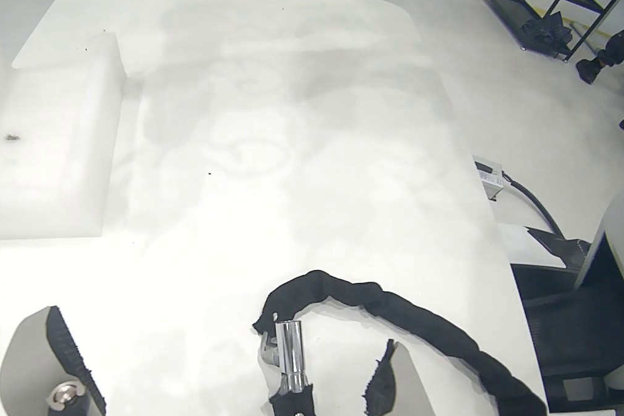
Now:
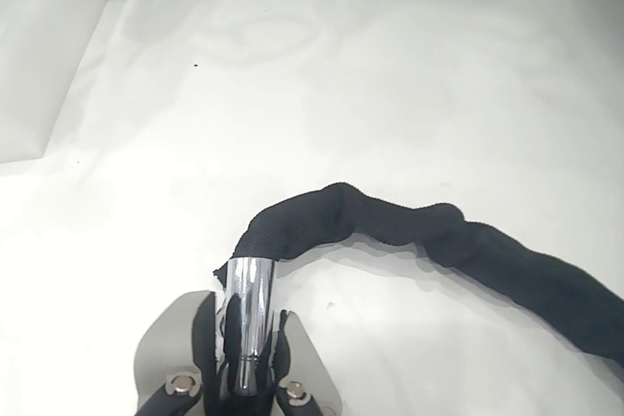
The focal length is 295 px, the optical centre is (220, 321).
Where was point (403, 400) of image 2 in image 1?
[362, 387]
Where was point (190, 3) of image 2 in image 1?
[194, 117]
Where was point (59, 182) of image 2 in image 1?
[121, 257]
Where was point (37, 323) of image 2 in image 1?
[129, 362]
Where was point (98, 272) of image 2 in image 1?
[169, 324]
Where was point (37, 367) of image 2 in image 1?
[137, 392]
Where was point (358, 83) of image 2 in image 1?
[317, 197]
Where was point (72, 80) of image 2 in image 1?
[109, 171]
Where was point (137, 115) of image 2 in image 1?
[173, 209]
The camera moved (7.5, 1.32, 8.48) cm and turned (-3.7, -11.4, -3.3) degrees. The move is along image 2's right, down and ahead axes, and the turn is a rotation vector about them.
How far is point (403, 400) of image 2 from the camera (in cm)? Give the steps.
In image 1: (362, 387)
Lens distortion: small
Without the rotation = (362, 387) rotated by (3.7, 11.4, 3.3) degrees = (436, 385)
Shift in x = 436 − 403 = 33 px
Pixels from centre = 436 − 220 = 216 px
Depth = (focal length × move right − pixels from centre × move ahead) ÷ shift = (295 × 7.5 − 216 × 8.48) ÷ 33 = (2212.5 − 1831.68) ÷ 33 = 380.82 ÷ 33 = 11.5 cm
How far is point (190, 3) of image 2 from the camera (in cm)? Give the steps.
In image 1: (194, 117)
Lens distortion: too large to triangulate
Estimated depth ≈ 23.3 cm
